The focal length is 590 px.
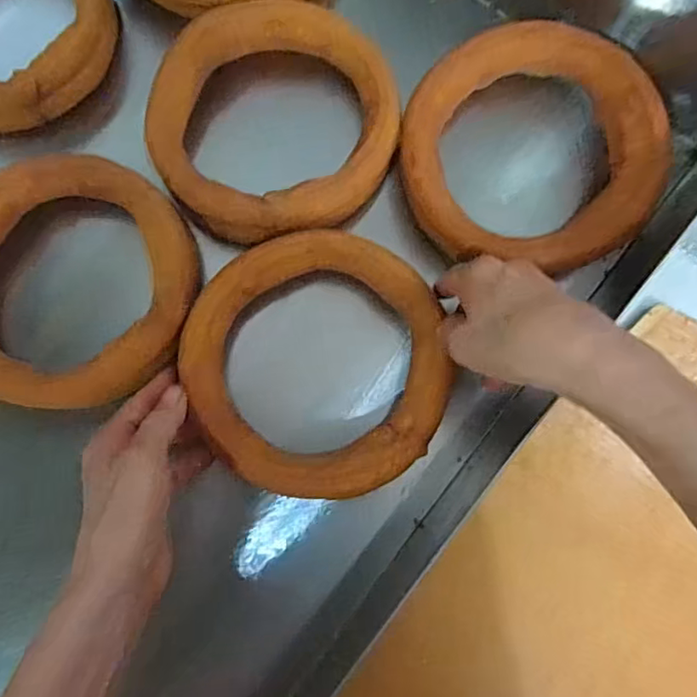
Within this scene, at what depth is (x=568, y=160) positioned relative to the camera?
0.515m

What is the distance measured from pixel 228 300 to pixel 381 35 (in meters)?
0.294

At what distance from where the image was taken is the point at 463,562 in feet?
1.648

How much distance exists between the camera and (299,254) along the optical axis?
41.4 centimetres

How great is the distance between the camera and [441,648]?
492mm

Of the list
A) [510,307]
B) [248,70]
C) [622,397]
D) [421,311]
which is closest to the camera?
[622,397]

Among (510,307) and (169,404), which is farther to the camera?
(169,404)

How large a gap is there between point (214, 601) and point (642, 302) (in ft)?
1.520

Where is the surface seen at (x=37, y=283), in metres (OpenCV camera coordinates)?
(-0.256, -0.053, 0.463)

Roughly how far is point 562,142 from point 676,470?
326 mm

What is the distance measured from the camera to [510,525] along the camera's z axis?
20.00 inches

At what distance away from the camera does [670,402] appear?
27.0cm

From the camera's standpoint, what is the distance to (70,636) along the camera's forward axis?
10.69 inches

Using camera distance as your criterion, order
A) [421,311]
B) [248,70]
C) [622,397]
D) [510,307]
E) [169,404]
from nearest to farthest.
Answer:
[622,397] → [510,307] → [169,404] → [421,311] → [248,70]

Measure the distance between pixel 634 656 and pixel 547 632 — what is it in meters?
0.082

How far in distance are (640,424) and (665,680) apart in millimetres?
374

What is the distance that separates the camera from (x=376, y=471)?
1.253ft

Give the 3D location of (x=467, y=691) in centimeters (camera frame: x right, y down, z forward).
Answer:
(9.3, 27.3, 49.1)

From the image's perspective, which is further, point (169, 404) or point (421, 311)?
point (421, 311)

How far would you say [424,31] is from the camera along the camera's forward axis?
0.510 meters

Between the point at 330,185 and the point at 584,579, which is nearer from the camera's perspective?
the point at 330,185

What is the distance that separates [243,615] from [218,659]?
1.37 inches

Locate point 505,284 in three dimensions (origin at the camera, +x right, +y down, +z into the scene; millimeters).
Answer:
(83, -35, 326)
